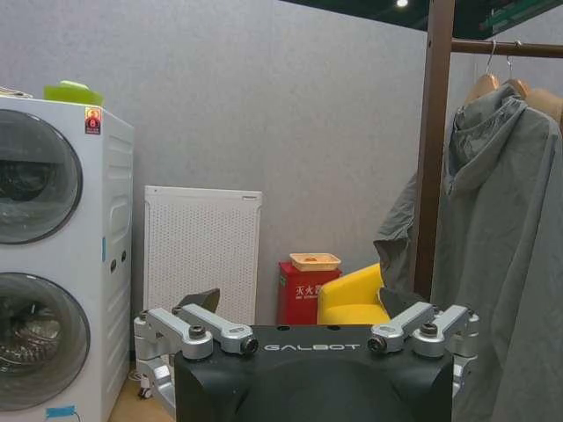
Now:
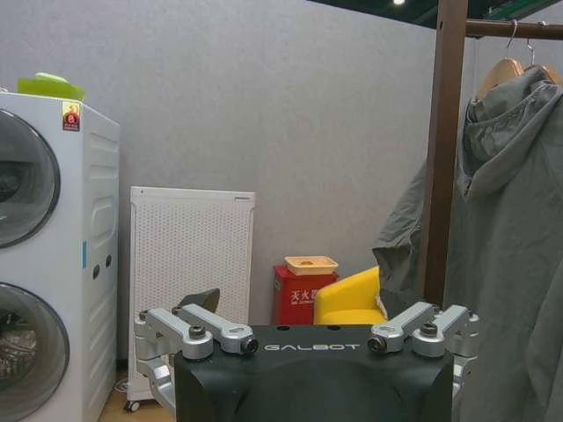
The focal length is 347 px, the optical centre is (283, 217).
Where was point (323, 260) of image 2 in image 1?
[326, 257]
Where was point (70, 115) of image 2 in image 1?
[92, 120]
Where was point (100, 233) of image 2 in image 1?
[117, 229]
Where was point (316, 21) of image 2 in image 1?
[320, 27]
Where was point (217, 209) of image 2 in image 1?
[226, 207]
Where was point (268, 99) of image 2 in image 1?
[274, 102]
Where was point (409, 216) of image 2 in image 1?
[406, 212]
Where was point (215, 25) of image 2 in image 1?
[224, 31]
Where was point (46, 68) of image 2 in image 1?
[65, 74]
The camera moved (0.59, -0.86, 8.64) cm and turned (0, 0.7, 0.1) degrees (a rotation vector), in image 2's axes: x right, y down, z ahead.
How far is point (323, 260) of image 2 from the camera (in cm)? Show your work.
In image 1: (326, 257)
Lens distortion: small
With the camera's turn undone = (326, 257) rotated by (0, -0.7, -0.1) degrees = (322, 257)
Disparity in y = 257 - 260 = -3 px, too small to triangulate
Depth by eye ~ 208.8 cm
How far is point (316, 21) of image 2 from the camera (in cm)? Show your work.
In image 1: (320, 27)
Lens distortion: small
With the camera's turn undone = (320, 27) rotated by (0, -0.7, -0.1) degrees = (315, 27)
Disparity in y = 27 - 21 = 6 px, too small to triangulate
Depth by eye ~ 205.9 cm
